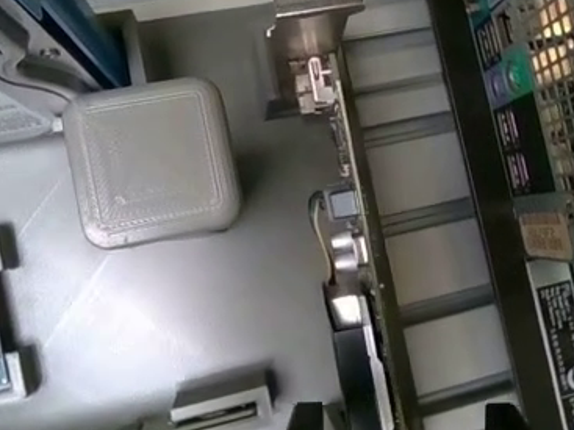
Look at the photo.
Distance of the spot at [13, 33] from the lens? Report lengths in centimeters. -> The distance from the camera to the spot at [13, 33] is 14 centimetres.
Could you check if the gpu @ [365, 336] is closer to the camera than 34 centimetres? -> Yes
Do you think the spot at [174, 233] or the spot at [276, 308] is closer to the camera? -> In the depth comparison of the spot at [174, 233] and the spot at [276, 308], the closer one is the spot at [174, 233].
